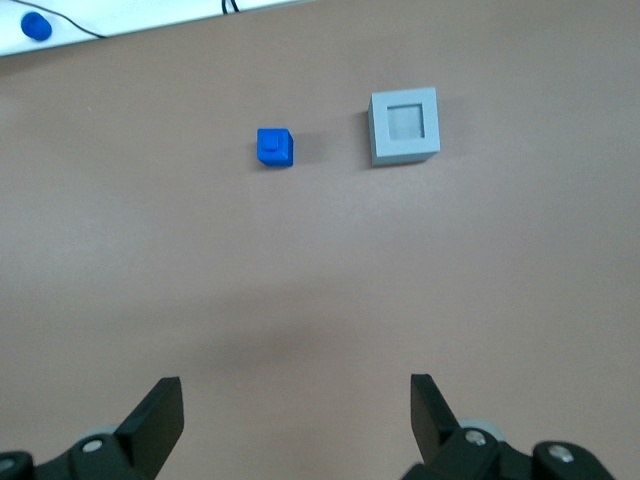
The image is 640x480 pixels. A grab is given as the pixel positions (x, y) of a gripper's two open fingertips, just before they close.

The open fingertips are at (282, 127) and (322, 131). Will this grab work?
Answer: No

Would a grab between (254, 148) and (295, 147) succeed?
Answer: Yes

